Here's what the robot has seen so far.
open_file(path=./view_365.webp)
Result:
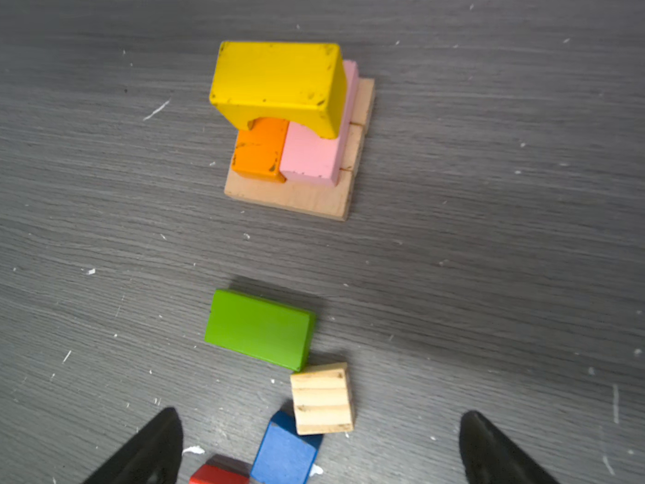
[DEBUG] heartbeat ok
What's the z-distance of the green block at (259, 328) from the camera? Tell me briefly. The camera is 172mm from the green block at (259, 328).
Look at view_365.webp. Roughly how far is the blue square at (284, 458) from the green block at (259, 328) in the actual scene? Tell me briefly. ~64mm
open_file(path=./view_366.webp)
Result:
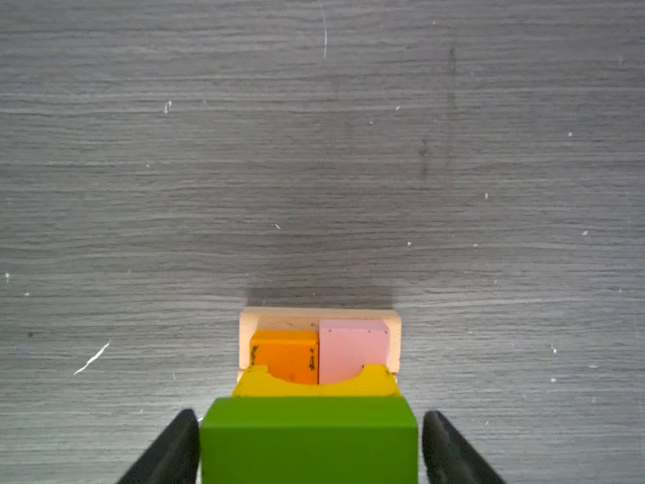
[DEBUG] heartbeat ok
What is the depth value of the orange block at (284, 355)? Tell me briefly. Close to 128mm.
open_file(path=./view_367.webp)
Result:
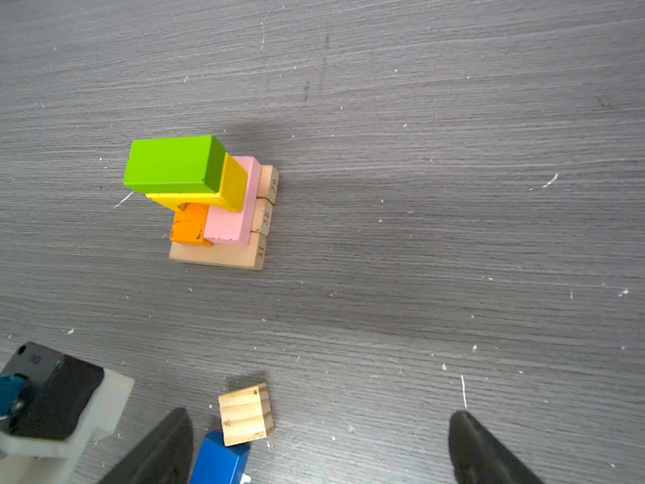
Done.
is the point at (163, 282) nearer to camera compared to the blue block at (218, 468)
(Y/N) N.
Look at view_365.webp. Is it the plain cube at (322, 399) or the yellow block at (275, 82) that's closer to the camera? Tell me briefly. The yellow block.
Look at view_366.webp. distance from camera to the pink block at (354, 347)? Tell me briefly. It's roughly 128mm from the lens.
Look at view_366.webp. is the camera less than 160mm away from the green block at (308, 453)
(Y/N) Y.
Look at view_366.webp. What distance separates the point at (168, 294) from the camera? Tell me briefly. I'd say 155mm.
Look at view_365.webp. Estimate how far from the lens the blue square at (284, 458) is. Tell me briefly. Its depth is about 161mm.
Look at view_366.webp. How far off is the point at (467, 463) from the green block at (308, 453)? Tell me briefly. 39mm or so.
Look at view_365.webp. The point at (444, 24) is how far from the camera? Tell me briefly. Maybe 185mm.
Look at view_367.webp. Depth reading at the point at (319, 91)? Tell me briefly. Approximately 262mm.
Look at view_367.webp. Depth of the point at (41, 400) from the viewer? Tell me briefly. 131mm or so.
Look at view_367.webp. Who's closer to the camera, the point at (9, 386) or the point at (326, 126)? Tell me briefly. The closer one is the point at (9, 386).
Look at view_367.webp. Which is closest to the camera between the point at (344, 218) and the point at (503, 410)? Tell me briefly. The point at (503, 410).
